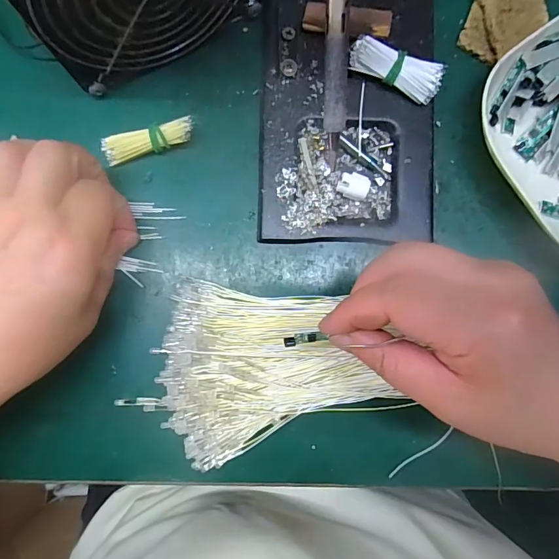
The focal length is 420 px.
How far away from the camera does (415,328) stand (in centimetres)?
16.1

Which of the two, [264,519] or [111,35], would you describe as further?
[264,519]

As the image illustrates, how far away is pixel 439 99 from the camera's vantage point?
0.854ft

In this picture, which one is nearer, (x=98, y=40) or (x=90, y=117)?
(x=98, y=40)

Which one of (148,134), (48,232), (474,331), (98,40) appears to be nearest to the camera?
(474,331)

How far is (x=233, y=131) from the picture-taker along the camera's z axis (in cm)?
25.3

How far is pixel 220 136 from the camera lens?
25.3 cm

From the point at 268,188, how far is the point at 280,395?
0.381 feet

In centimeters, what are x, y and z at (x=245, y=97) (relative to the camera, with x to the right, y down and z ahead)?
(-2.0, -10.9, 25.4)

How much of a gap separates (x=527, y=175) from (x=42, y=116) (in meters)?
0.29

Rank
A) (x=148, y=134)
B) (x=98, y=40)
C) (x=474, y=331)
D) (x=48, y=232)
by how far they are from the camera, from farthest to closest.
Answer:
(x=148, y=134) → (x=98, y=40) → (x=48, y=232) → (x=474, y=331)

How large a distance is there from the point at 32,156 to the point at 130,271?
0.08 m

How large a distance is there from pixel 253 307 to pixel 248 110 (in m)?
0.12

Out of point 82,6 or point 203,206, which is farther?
point 203,206

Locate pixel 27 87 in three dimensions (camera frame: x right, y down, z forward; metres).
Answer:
(-0.150, -0.114, 0.251)

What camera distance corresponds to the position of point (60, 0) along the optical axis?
178 millimetres

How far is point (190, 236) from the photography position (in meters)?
0.25

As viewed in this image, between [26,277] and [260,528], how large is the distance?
0.17 meters

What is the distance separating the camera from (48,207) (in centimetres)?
19.0

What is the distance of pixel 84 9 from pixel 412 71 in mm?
166

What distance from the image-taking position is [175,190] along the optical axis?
0.822 ft

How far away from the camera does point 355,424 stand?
0.25 metres

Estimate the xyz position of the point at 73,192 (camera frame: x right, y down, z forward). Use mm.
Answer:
(-96, -41, 198)
